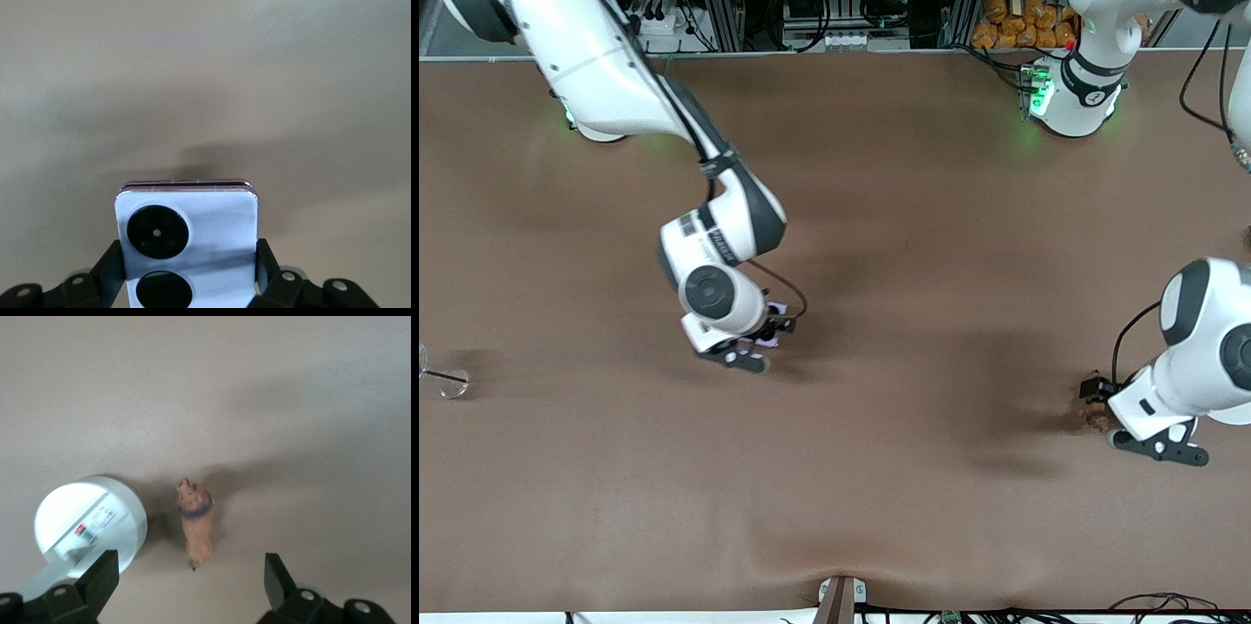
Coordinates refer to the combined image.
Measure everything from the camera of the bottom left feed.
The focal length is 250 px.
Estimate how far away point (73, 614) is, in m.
0.084
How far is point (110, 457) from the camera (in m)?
0.292
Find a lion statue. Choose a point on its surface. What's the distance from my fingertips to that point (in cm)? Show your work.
Where the fingertips would meet: at (192, 567), depth ~ 16.4 cm
Lion statue: at (196, 524), depth ~ 23.2 cm
Ahead = object depth - fingertip depth = 23.2 - 16.4 = 6.8 cm
Right of the fingertips ~ 0.0 cm
Down from the fingertips ~ -1.4 cm
Total distance = sqrt(ahead**2 + right**2 + down**2) = sqrt(6.8**2 + 0.0**2 + (-1.4)**2) = 6.9 cm
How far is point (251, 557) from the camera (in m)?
0.308
